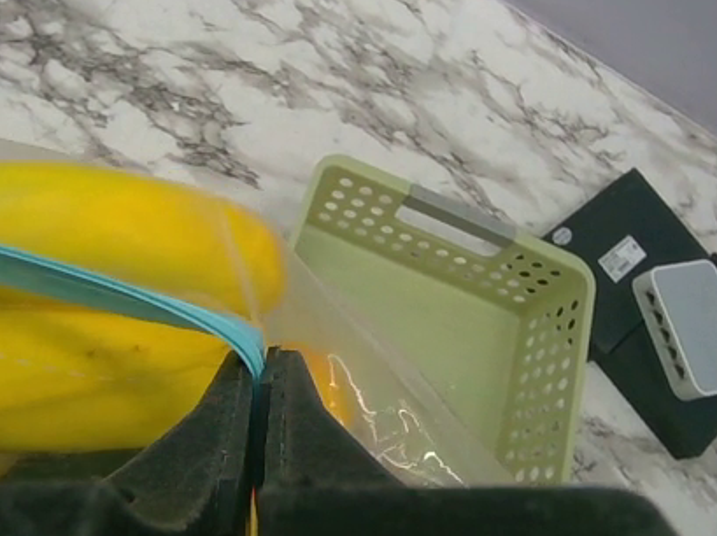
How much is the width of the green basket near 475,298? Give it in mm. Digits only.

123

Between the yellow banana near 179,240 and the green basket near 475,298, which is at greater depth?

green basket

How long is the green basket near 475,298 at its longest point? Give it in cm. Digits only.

22.1

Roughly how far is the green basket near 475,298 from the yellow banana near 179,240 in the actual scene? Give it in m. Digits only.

0.403

